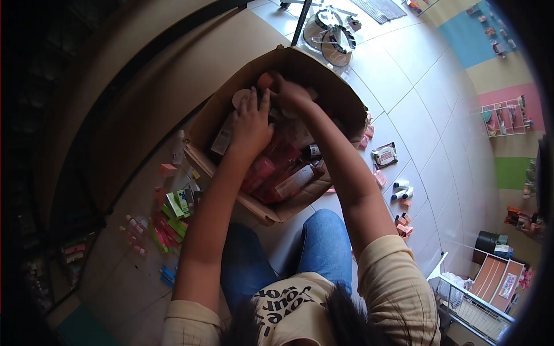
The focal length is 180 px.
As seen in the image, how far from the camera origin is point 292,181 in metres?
0.450

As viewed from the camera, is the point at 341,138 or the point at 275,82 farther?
the point at 275,82

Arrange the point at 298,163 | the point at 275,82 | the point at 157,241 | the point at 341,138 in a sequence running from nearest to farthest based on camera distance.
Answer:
the point at 341,138
the point at 275,82
the point at 298,163
the point at 157,241

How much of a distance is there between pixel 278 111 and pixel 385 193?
0.657 m

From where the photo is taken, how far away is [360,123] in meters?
0.387

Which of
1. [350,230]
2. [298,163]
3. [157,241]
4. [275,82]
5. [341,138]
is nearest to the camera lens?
[350,230]

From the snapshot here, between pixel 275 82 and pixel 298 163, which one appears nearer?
pixel 275 82

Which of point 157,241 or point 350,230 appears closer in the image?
point 350,230

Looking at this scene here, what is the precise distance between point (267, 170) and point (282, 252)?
16.74 inches

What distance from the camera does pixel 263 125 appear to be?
1.141 ft

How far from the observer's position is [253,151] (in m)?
0.331

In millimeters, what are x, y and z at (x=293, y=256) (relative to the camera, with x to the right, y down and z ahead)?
(63, 329, 704)

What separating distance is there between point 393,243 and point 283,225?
541 millimetres

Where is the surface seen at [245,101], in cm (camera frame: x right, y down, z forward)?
(-7.5, -17.4, 36.9)

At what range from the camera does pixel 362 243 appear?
240 millimetres

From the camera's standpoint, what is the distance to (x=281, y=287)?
1.033ft

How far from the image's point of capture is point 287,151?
48.2 centimetres

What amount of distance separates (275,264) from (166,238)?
1.594 feet

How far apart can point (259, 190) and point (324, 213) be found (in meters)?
0.266

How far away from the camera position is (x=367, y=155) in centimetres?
72.0

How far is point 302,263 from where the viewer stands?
0.528m

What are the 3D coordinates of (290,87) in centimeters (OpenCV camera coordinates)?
(2.8, -21.6, 38.1)

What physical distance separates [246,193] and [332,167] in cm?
23.4
